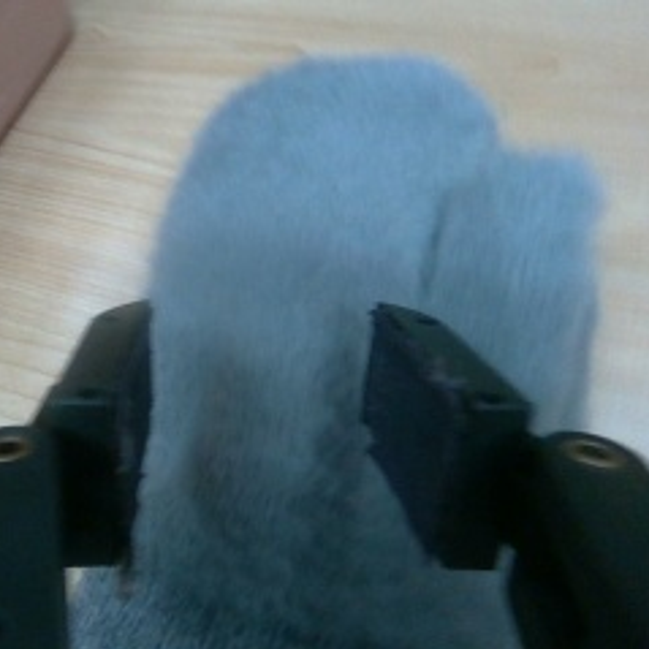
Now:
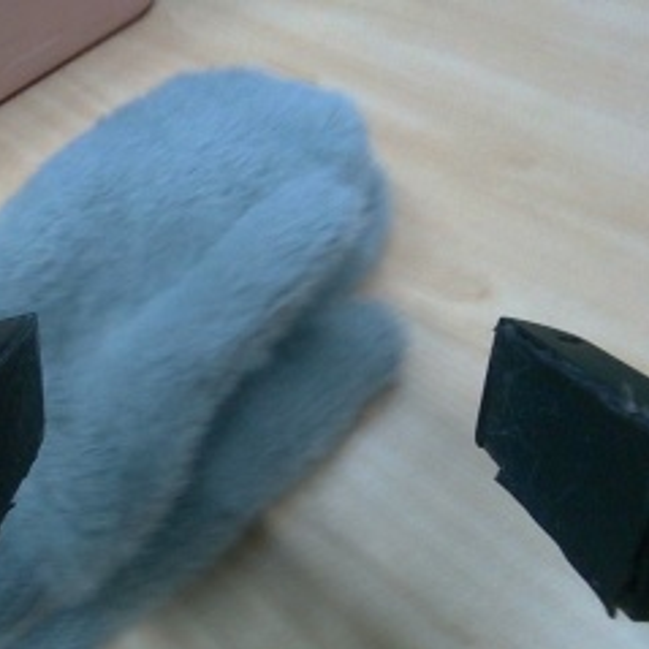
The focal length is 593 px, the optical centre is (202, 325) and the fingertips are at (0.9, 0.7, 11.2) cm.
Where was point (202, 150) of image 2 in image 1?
[356, 166]
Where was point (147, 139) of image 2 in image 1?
[289, 174]
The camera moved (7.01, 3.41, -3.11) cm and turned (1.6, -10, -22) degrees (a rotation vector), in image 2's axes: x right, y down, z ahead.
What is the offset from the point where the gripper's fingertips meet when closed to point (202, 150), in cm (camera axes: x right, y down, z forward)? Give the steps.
Same point in image 1: (356, 166)
Lens distortion: small
Corrected for the turn = (356, 166) rotated by (-1.6, 10, 22) degrees = (519, 267)
Parallax in x = 519 - 202 = 317 px
Pixels from centre = 519 - 202 = 317 px
Depth = (focal length * move right - pixels from centre * move ahead) / parallax = (593 * 7.01 - 317 * (-3.11)) / 317 = (4156.93 - (-985.87)) / 317 = 5142.8 / 317 = 16.2 cm
Right of the camera = (x - centre x) * depth / focal length = (202 - 202) * 16.2 / 593 = 0.0 cm
Down from the camera = (y - centre y) * depth / focal length = (150 - 325) * 16.2 / 593 = -4.8 cm
From the fingertips = (right, down, depth) - fingertips = (0.0, -4.8, 16.2) - (0.9, 0.7, 11.2) = (-0.9, -5.5, 5.0) cm
Between the fingers? no
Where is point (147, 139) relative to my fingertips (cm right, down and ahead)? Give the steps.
Same point in image 1: (289, 174)
Lens distortion: small
Corrected for the turn = (289, 174) rotated by (-1.6, 10, 22) degrees = (446, 250)
Parallax in x = 446 - 147 = 299 px
Pixels from centre = 446 - 202 = 244 px
Depth = (focal length * move right - pixels from centre * move ahead) / parallax = (593 * 7.01 - 244 * (-3.11)) / 299 = (4156.93 - (-758.84)) / 299 = 4915.77 / 299 = 16.4 cm
Right of the camera = (x - centre x) * depth / focal length = (147 - 202) * 16.4 / 593 = -1.5 cm
Down from the camera = (y - centre y) * depth / focal length = (139 - 325) * 16.4 / 593 = -5.1 cm
From the fingertips = (right, down, depth) - fingertips = (-1.5, -5.1, 16.4) - (0.9, 0.7, 11.2) = (-2.4, -5.8, 5.2) cm
Between the fingers? no
